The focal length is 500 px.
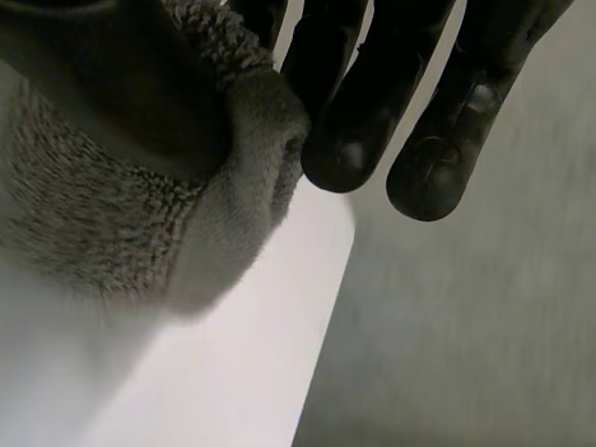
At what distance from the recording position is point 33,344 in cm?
22.1

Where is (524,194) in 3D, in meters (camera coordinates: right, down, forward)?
(0.263, -0.034, 0.601)

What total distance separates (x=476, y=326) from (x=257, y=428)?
17.27 inches

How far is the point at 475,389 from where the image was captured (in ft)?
2.419

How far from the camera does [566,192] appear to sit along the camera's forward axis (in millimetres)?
586

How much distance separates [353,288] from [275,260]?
0.291m

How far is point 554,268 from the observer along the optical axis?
628 mm

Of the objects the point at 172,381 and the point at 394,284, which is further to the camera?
the point at 394,284

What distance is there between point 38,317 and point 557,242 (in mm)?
578

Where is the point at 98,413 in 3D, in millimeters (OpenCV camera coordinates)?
(-97, 93, 239)

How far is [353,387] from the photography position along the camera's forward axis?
79.5 cm

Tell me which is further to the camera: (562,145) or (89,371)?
(562,145)

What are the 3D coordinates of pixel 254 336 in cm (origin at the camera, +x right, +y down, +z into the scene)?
(-3.3, 8.4, 37.2)

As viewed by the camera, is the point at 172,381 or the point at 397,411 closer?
the point at 172,381

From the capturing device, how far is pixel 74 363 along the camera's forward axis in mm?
235

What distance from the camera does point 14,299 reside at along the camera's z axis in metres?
0.219

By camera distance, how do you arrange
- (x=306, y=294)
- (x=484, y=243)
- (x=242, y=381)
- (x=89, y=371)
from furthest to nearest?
(x=484, y=243) > (x=306, y=294) > (x=242, y=381) > (x=89, y=371)

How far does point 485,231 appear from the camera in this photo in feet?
2.074

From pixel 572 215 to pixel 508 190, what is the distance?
0.076m

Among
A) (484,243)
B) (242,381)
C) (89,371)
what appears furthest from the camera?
(484,243)

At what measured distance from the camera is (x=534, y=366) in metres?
0.696

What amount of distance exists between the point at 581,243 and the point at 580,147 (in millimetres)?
119

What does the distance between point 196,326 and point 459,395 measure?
559 millimetres
